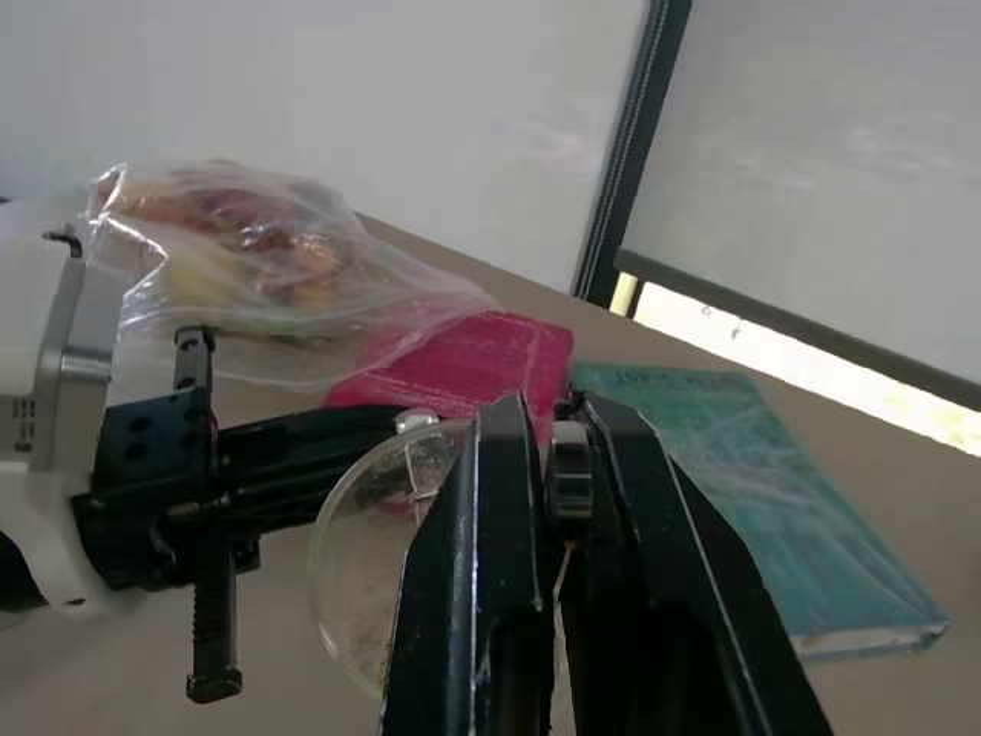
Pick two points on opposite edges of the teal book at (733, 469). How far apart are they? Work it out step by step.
Actual size ~ 24.7 cm
Opposite edges: (647, 366), (888, 653)
Apparent size = sqrt((888 - 647)**2 + (653 - 366)**2) = 375 px
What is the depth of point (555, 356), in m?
0.494
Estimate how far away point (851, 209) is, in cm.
64.8
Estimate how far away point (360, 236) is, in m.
0.509
